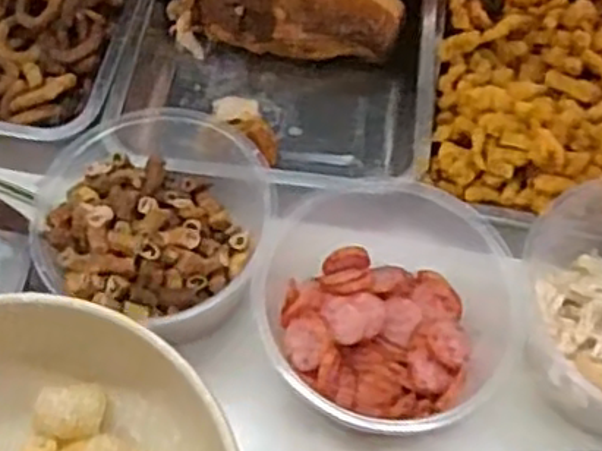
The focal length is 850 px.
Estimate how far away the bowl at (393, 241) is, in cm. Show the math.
Opposite edges: (252, 307), (518, 307)
Physical size ≈ 17.8 cm
Size in the image = 518 − 252 = 266 px
Depth = focal length × physical size ÷ size in the image = 850 × 17.8 ÷ 266 = 56.9 cm
